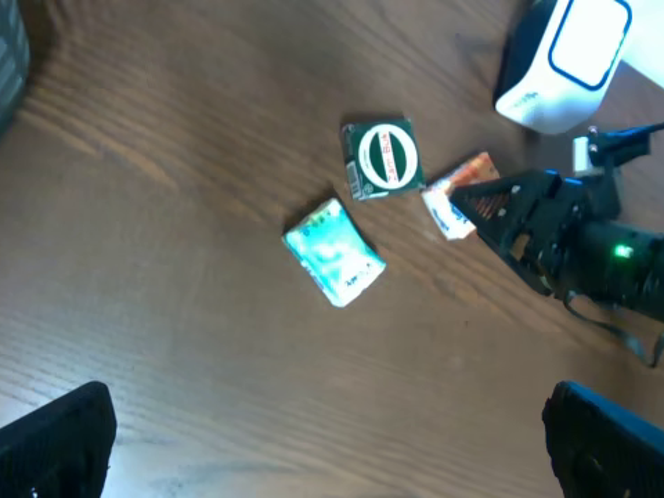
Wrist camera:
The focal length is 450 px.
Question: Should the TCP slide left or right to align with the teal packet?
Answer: To center on the teal packet, the arm must translate right.

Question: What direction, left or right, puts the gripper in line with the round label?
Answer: The side of the gripper that the round label is on is the right.

